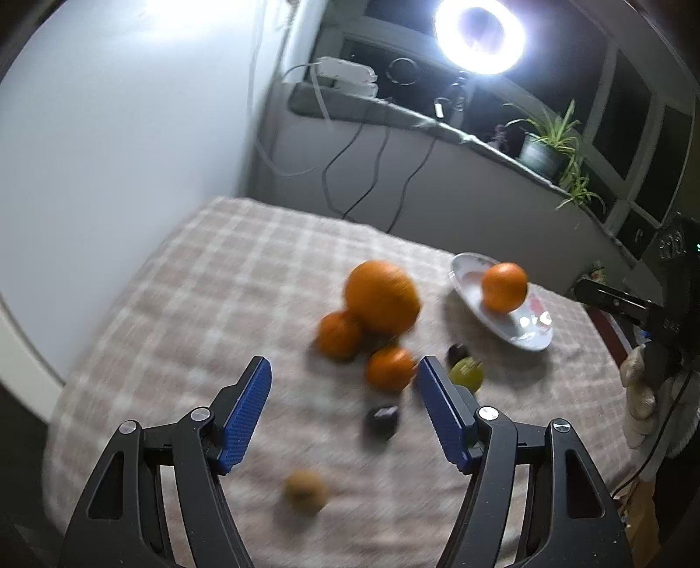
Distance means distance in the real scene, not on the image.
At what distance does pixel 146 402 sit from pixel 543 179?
0.912m

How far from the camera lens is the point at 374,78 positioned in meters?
0.477

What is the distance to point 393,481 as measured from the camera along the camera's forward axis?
0.495 ft

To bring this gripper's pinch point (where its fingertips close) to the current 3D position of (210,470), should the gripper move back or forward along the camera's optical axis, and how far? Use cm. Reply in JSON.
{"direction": "back", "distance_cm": 7.7}

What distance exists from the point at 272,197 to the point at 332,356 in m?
0.554

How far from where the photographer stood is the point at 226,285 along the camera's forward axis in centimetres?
24.7

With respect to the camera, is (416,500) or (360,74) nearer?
(416,500)

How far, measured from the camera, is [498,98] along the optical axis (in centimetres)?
95.1

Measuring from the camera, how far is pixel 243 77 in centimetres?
33.0

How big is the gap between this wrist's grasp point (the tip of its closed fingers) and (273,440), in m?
0.084

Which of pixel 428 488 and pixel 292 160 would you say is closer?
pixel 428 488

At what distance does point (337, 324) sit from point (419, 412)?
10.0cm

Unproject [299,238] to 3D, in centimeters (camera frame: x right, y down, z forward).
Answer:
(-5.8, -6.6, 33.7)

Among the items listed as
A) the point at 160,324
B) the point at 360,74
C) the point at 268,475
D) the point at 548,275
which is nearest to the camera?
the point at 268,475

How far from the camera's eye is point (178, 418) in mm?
142

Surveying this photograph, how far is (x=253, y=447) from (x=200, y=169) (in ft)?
1.233

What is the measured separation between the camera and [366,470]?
6.06 inches

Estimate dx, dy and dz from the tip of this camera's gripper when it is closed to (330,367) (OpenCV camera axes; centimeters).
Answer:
(-1.2, 2.8, 8.1)

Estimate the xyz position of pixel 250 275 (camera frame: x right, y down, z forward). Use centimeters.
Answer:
(-9.8, -1.5, 26.6)

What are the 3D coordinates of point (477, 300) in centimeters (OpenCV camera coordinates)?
(17.9, 1.4, 33.2)

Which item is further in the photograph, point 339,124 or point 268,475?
point 339,124

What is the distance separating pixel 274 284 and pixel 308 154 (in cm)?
44.0

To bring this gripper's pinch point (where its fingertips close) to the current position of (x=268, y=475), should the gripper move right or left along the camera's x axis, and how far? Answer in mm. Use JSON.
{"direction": "left", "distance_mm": 48}

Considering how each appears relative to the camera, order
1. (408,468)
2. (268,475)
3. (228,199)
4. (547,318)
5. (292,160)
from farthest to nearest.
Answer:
(292,160) > (228,199) > (547,318) > (408,468) > (268,475)

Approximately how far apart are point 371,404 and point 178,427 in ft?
0.512

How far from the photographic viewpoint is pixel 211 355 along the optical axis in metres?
0.188

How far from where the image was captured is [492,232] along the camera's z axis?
689 mm
